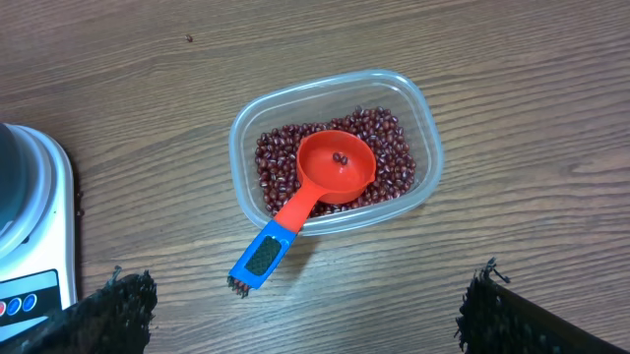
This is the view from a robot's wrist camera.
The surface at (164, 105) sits 352 millimeters from the camera.
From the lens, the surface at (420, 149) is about 256 millimeters away.
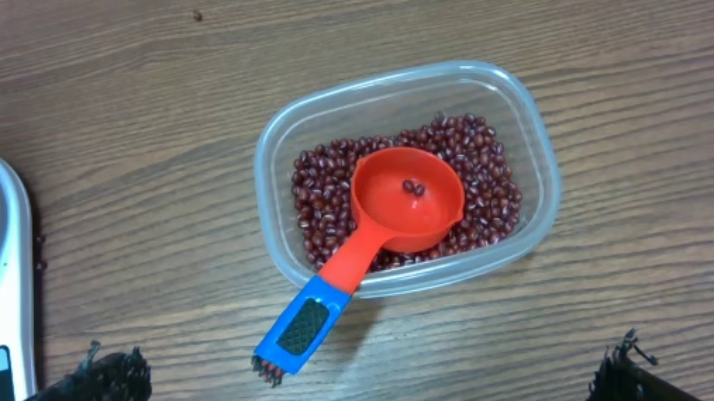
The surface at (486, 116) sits 281 millimeters from the camera.
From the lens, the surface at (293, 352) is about 203 millimeters away.
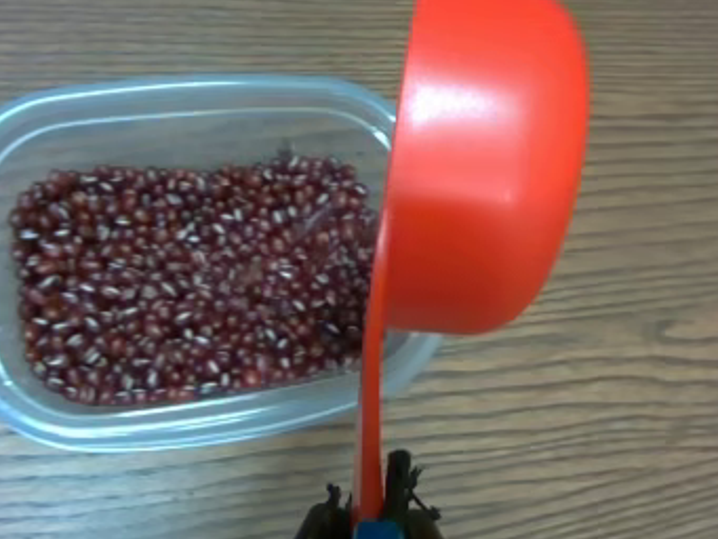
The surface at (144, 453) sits 274 millimeters from the camera.
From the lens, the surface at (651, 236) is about 353 millimeters away.
